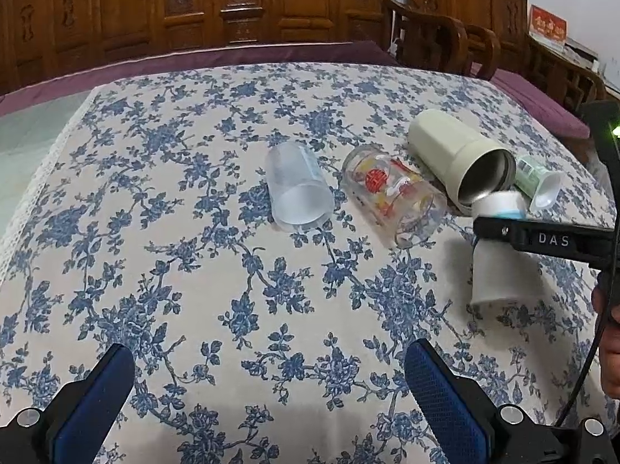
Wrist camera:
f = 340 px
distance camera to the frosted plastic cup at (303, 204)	12.9 inches
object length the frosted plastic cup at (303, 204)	3.6 inches
